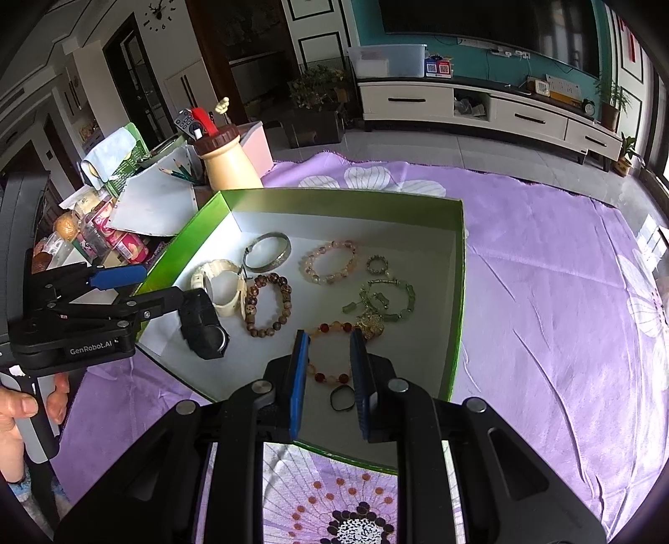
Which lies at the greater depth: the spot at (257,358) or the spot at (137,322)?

the spot at (257,358)

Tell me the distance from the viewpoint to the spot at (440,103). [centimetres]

123.3 cm

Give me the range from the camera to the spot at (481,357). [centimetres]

17.7 cm

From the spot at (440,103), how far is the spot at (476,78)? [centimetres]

46.9 cm

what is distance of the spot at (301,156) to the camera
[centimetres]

152.0 cm

